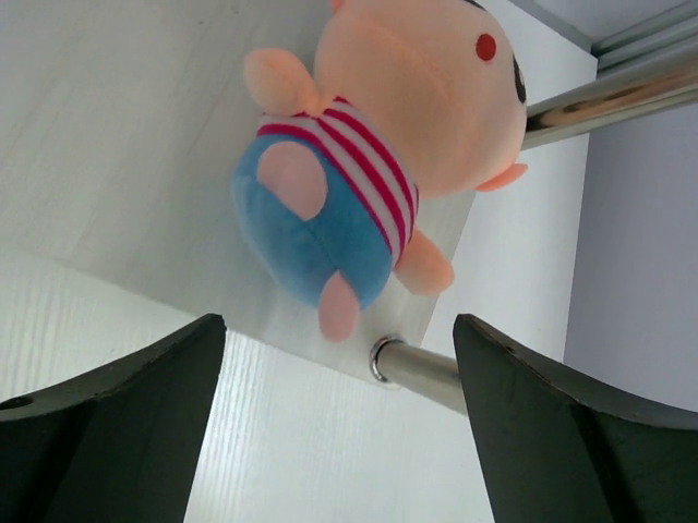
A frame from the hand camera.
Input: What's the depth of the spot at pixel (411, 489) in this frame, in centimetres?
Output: 36.7 cm
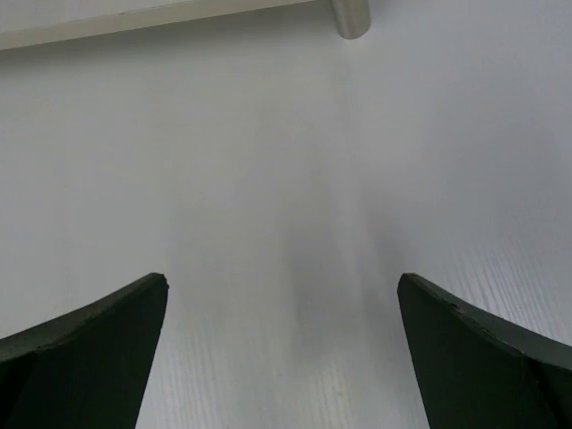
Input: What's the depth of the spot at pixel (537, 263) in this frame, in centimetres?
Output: 21.7 cm
